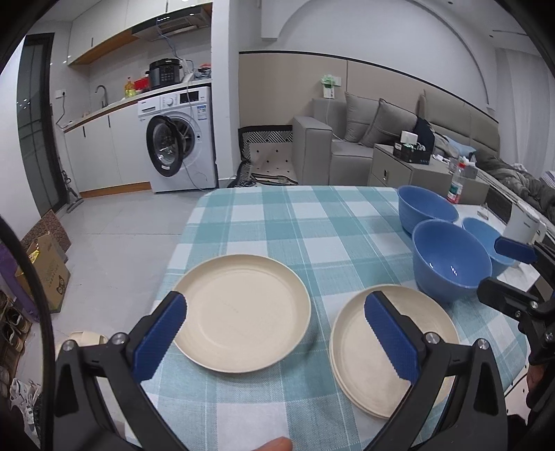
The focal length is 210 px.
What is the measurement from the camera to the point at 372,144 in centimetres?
155.4

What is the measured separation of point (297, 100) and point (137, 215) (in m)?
1.75

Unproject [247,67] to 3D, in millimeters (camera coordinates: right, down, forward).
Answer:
(-263, -1536, 1568)

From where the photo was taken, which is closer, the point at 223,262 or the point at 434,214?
the point at 223,262

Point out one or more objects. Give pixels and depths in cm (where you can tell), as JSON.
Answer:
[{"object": "single cream plate", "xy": [243, 309], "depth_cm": 28.9}, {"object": "grey sofa", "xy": [364, 139], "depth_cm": 159.6}, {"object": "cardboard box", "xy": [45, 267]}, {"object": "washing machine", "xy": [179, 139], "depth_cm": 122.1}]

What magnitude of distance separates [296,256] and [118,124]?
6.542ft

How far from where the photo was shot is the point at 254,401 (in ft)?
0.59

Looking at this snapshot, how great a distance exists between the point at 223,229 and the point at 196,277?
16.1cm

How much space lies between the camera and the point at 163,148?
1399mm

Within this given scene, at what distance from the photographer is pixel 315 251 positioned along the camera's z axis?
1.302 feet

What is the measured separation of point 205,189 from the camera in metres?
1.69

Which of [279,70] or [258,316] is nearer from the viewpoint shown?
[258,316]

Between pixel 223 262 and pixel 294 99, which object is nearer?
pixel 223 262

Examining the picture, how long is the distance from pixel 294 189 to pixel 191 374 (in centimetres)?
53.7

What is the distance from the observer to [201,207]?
0.54 meters

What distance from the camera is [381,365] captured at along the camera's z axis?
0.20 metres

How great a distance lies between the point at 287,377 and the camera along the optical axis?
207 millimetres

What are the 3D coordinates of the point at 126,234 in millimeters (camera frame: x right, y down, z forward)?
(-1023, 26, 1195)
